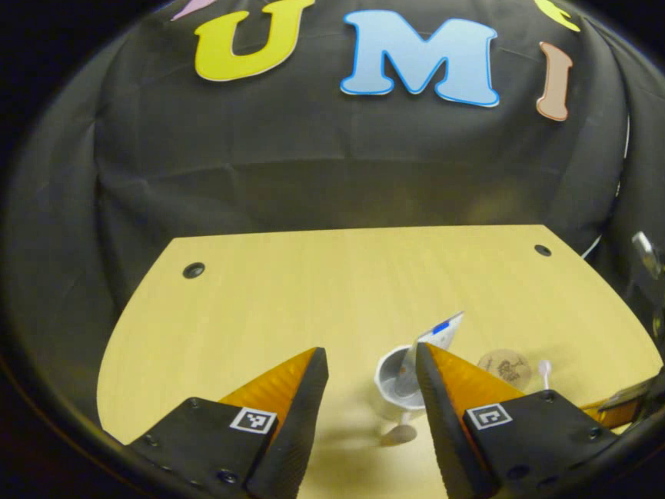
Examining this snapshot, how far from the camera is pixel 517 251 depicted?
1.626ft

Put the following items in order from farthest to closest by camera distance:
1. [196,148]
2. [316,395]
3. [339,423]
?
1. [196,148]
2. [339,423]
3. [316,395]

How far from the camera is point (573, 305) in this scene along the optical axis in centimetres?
31.6

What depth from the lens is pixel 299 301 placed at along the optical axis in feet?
1.344

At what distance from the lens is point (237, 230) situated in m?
0.667

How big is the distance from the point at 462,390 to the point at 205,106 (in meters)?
0.707

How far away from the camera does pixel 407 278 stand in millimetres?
445

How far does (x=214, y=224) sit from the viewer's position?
0.656 metres

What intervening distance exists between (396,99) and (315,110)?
0.183 metres

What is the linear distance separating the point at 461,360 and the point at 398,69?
592mm

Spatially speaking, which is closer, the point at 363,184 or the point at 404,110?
the point at 404,110

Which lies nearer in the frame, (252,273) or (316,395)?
(316,395)

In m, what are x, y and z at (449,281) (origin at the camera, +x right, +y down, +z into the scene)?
(0.225, 0.071, 0.431)

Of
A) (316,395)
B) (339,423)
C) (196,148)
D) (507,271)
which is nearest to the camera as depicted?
(316,395)

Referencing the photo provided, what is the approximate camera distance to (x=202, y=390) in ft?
0.832

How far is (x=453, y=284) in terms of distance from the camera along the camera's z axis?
421 mm

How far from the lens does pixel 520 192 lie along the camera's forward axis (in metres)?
0.548

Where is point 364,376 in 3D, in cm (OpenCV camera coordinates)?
(3.7, 19.4, 28.6)

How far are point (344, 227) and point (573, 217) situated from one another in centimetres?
87.3

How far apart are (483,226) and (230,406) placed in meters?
0.734

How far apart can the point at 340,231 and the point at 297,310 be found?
27.9 centimetres

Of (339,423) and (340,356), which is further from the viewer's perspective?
(340,356)

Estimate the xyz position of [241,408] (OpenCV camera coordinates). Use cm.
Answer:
(-4.1, 7.3, 7.5)
